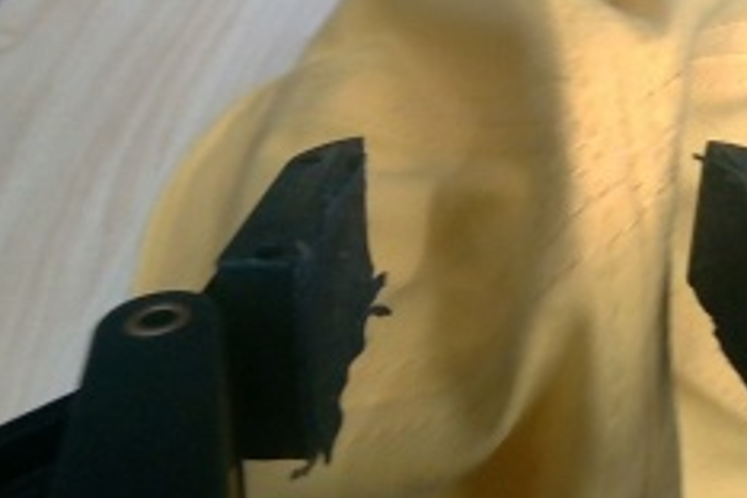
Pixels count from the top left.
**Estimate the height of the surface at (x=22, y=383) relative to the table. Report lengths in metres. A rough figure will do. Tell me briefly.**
Its height is 0.00 m.

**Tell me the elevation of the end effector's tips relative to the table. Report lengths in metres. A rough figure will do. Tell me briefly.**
The tips are 0.27 m up.

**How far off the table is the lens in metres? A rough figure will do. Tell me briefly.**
It's 0.38 m up.

